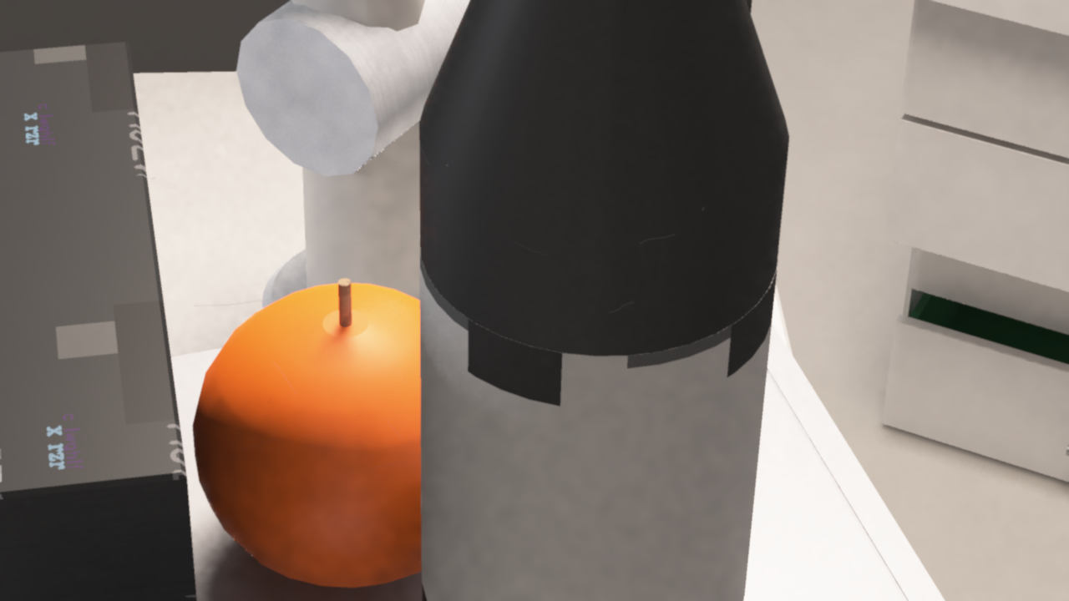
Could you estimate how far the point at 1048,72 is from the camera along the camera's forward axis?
214.2 centimetres

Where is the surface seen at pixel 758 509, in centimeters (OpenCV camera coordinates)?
(4.8, 4.5, 55.8)

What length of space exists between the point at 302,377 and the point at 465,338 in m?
0.086

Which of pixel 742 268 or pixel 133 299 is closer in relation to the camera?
pixel 742 268

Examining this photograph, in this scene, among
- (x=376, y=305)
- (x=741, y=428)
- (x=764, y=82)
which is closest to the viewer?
(x=764, y=82)

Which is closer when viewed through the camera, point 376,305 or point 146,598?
point 146,598

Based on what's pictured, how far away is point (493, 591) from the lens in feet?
1.487

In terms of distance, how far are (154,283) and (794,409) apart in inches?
7.17

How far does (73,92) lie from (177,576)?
0.115 meters

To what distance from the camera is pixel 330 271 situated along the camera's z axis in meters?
1.053

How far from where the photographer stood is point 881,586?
21.26 inches

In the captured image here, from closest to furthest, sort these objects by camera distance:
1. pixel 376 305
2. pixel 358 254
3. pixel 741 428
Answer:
pixel 741 428, pixel 376 305, pixel 358 254

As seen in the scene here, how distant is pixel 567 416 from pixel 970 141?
1837 mm

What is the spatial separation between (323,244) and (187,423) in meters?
0.473

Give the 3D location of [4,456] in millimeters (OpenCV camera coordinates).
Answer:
(-84, 25, 416)

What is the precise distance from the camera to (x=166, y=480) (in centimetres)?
41.3

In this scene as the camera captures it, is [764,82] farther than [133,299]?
No

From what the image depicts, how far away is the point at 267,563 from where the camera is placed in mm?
520

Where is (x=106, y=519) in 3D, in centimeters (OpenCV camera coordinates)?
(-6.8, 3.5, 41.6)

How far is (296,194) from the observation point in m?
1.198

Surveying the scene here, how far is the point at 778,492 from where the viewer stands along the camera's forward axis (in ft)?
1.844

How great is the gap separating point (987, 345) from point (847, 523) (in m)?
1.909

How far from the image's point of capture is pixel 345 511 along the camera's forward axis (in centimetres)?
50.2
